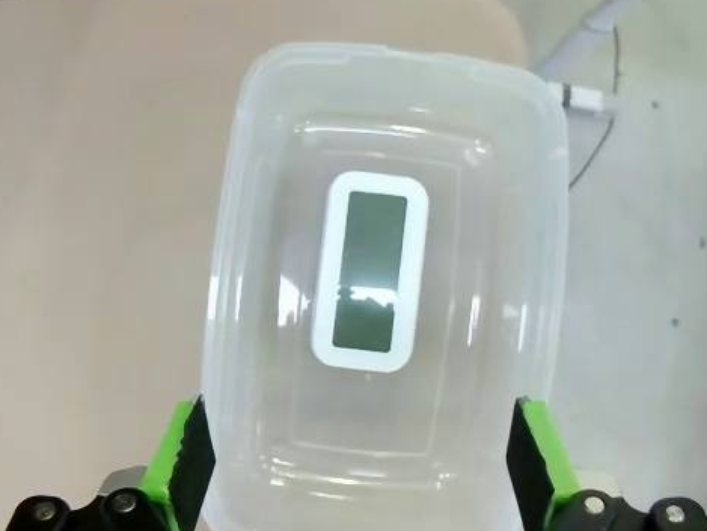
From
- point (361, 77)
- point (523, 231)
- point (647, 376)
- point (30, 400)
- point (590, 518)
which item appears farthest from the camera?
point (647, 376)

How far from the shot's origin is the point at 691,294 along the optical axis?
1.291 m

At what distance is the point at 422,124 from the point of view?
416 mm

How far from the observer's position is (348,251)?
0.370m

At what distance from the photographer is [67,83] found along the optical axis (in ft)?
1.372

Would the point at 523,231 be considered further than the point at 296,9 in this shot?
No

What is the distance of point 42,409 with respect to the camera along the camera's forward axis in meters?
0.416

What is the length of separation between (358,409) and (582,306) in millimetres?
1029

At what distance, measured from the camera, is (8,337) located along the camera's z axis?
41.6 cm

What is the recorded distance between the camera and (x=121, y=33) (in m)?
0.419

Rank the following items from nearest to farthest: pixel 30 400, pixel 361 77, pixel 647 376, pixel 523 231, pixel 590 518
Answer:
1. pixel 590 518
2. pixel 361 77
3. pixel 523 231
4. pixel 30 400
5. pixel 647 376

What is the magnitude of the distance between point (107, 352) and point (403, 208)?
0.870 feet

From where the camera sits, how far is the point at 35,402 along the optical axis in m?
0.416

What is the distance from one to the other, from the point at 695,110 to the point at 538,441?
5.165 feet

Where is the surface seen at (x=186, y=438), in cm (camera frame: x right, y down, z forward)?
(-3.8, 4.0, 11.8)

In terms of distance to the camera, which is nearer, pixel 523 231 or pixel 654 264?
pixel 523 231

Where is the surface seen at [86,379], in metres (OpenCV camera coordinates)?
(-0.224, 0.097, 0.418)

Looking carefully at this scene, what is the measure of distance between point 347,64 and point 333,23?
0.399ft

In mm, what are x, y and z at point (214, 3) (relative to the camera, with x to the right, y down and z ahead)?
(-117, -223, 421)

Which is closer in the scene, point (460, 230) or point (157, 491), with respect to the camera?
point (157, 491)

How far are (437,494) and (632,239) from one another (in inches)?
43.74

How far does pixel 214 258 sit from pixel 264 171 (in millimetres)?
86

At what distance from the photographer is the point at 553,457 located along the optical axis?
10.7 centimetres
